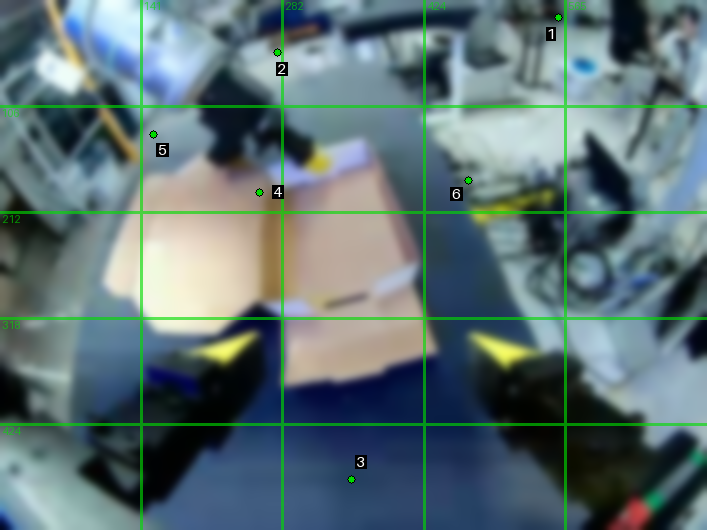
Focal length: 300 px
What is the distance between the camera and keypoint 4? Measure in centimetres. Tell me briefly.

Close to 34.2 cm.

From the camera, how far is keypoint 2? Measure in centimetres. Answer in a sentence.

Its depth is about 314.7 cm.

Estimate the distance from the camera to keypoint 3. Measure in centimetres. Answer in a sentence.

It's roughly 21.1 cm from the lens.

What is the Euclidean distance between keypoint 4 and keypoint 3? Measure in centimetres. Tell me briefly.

Around 32.8 cm, point to point.

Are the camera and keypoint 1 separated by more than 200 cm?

Yep.

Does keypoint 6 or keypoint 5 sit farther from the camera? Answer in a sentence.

I'd go with keypoint 5.

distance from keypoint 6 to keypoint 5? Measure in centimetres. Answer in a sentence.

That's roughly 340.8 cm.

